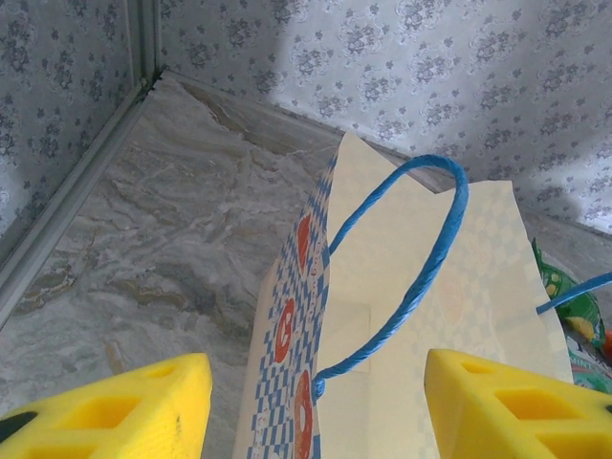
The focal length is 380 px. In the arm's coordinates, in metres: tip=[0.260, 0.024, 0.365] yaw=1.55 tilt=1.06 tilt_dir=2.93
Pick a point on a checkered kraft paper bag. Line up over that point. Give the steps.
Checkered kraft paper bag: at (323, 303)
Where the gripper would land: (206, 450)
Gap right in the image ≈ 0.031 m
Gap up in the image ≈ 0.054 m
Image right, in the arm's axes = (cos(yaw), sin(yaw)) = (cos(1.55), sin(1.55)) = (0.021, 1.000)
Image up, in the arm's axes = (-sin(yaw), cos(yaw)) = (-1.000, 0.021)
Move = gap right × image right + gap up × image up = 0.031 × (0.021, 1.000) + 0.054 × (-1.000, 0.021) = (-0.053, 0.032) m
New position = tip + move = (0.260, 0.024) + (-0.053, 0.032) = (0.207, 0.056) m
Distance to move = √((-0.053)² + 0.032²) = 0.062 m
Lined up before the move (within 0.02 m)? 0.062 ≥ 0.02, so no
